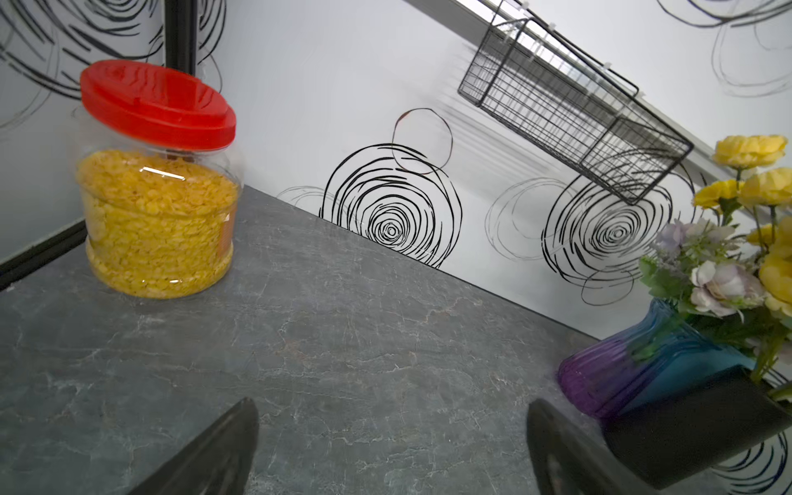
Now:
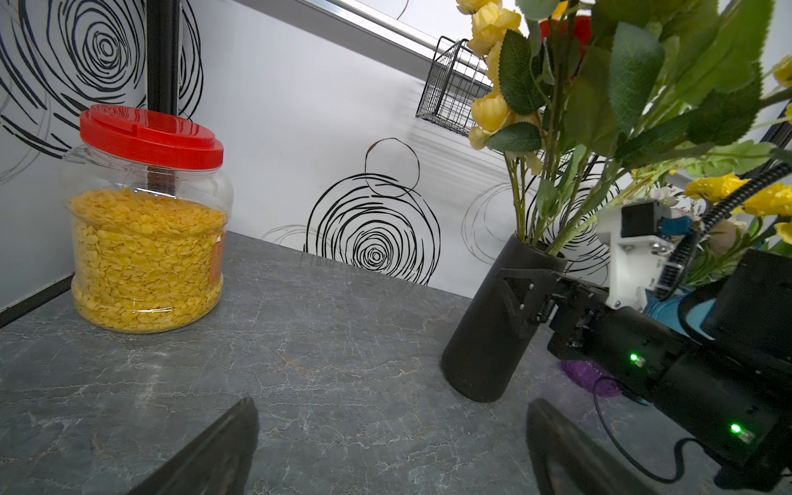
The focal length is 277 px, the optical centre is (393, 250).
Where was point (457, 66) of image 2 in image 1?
[523, 38]
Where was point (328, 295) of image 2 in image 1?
[337, 272]
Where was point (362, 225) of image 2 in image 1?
[381, 198]
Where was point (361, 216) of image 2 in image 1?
[382, 189]
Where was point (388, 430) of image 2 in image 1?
[373, 428]
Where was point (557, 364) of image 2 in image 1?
[552, 375]
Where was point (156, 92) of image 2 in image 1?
[174, 23]
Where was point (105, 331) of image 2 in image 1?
[117, 292]
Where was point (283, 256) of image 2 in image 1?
[296, 221]
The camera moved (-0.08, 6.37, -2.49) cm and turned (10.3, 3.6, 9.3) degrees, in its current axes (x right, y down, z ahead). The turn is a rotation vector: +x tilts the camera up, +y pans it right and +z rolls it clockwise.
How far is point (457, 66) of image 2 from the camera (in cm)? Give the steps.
In image 1: (523, 38)
Lens distortion: small, but non-square pixels can throw off triangulation
Depth by eye: about 48.9 cm
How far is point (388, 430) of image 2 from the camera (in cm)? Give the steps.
In image 1: (373, 428)
Lens distortion: small, but non-square pixels can throw off triangulation
Depth by eye: about 30.2 cm
